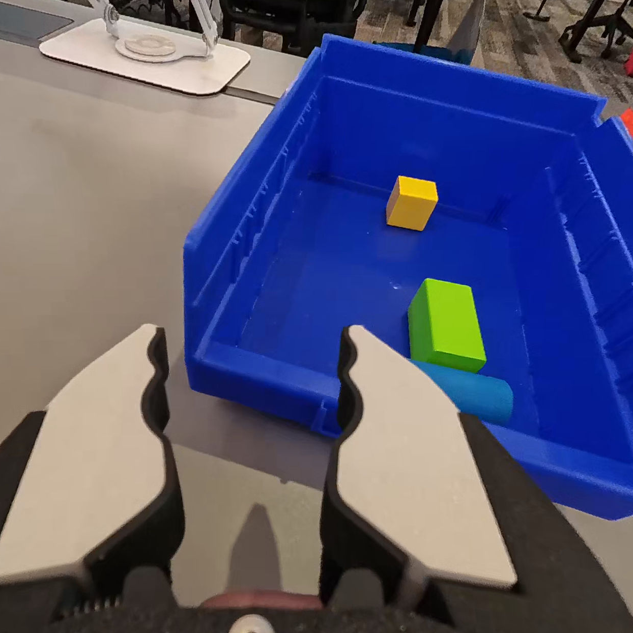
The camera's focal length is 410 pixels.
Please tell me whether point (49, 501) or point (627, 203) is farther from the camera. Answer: Point (627, 203) is further.
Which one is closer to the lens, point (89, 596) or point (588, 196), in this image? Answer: Point (89, 596), I think.
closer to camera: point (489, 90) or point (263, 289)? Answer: It looks like point (263, 289) is nearer.
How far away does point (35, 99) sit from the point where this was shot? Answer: Depth: 40.2 cm.
